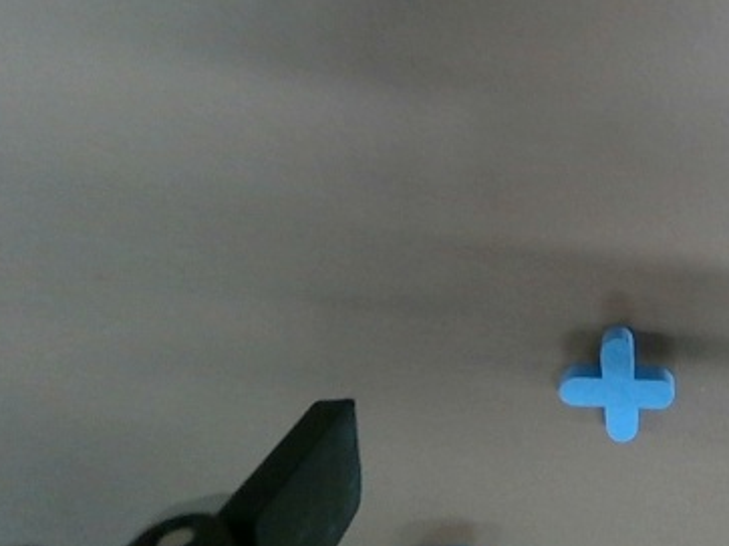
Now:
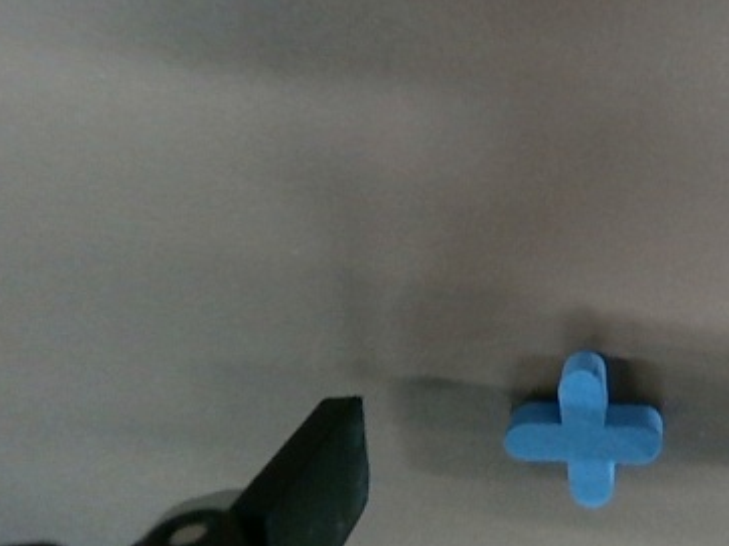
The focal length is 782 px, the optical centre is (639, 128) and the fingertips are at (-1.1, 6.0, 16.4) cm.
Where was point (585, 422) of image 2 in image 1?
[619, 376]
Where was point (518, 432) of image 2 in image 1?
[569, 384]
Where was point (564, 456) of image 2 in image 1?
[603, 402]
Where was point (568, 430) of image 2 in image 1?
[606, 382]
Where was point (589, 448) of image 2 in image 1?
[621, 396]
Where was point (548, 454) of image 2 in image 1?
[591, 401]
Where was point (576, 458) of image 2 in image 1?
[612, 404]
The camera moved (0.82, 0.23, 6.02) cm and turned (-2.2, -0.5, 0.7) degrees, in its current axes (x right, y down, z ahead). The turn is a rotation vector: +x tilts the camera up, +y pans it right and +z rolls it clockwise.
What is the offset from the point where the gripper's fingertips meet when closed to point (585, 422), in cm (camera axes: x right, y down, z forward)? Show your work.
Match in image 1: (619, 376)
Lens distortion: small
Corrected for the turn = (619, 376) rotated by (2.2, 0.5, -0.7) degrees = (629, 343)
Shift in y = 343 − 422 = -79 px
Pixels from centre = 343 − 128 = 215 px
Depth = (focal length × move down − pixels from centre × move ahead) ÷ shift = (782 × 0.23 − 215 × 6.02) ÷ (-79) = (179.86 − 1294.3) ÷ (-79) = -1114.44 ÷ (-79) = 14.1 cm
Right of the camera = (x − centre x) × depth ÷ focal length = (585 − 639) × 14.1 ÷ 782 = -1.0 cm
Down from the camera = (y − centre y) × depth ÷ focal length = (422 − 128) × 14.1 ÷ 782 = 5.3 cm
Offset = (right, down, depth) − fingertips = (-1.0, 5.3, 14.1) − (-1.1, 6.0, 16.4) = (0.1, -0.7, -2.3) cm
Between the fingers? yes
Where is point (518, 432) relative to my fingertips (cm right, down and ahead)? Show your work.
Match in image 1: (569, 384)
Lens distortion: small
Corrected for the turn = (569, 384) rotated by (2.2, 0.5, -0.7) degrees = (580, 352)
Shift in y = 352 − 432 = -80 px
Pixels from centre = 352 − 128 = 224 px
Depth = (focal length × move down − pixels from centre × move ahead) ÷ shift = (782 × 0.23 − 224 × 6.02) ÷ (-80) = (179.86 − 1348.48) ÷ (-80) = -1168.62 ÷ (-80) = 14.6 cm
Right of the camera = (x − centre x) × depth ÷ focal length = (518 − 639) × 14.6 ÷ 782 = -2.3 cm
Down from the camera = (y − centre y) × depth ÷ focal length = (432 − 128) × 14.6 ÷ 782 = 5.7 cm
Offset = (right, down, depth) − fingertips = (-2.3, 5.7, 14.6) − (-1.1, 6.0, 16.4) = (-1.2, -0.3, -1.8) cm
Between the fingers? yes
